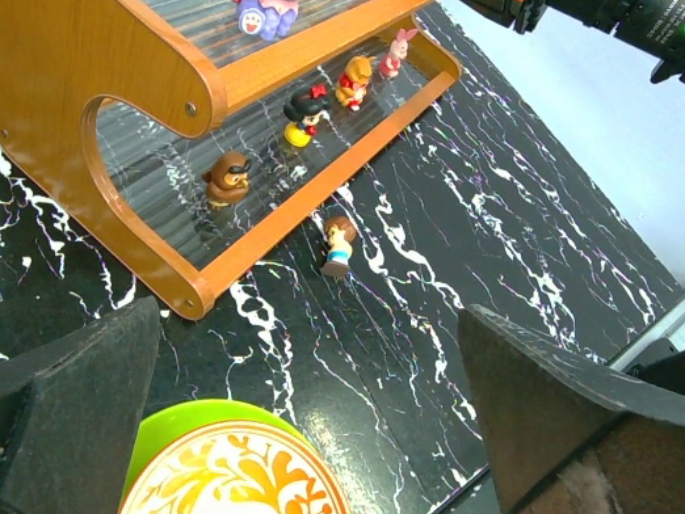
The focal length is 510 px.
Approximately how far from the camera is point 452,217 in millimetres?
530

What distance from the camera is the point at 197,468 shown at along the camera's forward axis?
0.850ft

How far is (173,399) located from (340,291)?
0.16 meters

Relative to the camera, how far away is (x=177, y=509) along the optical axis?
0.841 feet

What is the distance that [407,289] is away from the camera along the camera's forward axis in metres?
0.45

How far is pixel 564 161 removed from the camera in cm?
71.7

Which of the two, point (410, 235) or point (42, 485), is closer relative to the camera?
point (42, 485)

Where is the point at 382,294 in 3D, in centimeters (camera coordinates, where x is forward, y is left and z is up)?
(43.0, -3.3, -3.1)

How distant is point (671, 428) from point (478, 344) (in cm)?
7.0

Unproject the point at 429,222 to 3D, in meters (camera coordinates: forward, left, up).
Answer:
(0.510, -0.086, 0.034)

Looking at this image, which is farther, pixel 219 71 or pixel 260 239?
pixel 260 239

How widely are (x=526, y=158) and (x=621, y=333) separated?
24.6 cm

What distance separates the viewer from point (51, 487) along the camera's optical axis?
0.09 m

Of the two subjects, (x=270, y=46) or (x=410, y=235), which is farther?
(x=410, y=235)

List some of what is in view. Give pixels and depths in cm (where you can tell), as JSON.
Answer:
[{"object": "green-rimmed bowl", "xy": [179, 421]}, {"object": "black table", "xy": [526, 232], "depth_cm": 57.9}]

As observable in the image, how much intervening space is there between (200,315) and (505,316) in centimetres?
29.5

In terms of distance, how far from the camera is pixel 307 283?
0.40m

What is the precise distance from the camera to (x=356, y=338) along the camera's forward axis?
0.39 m
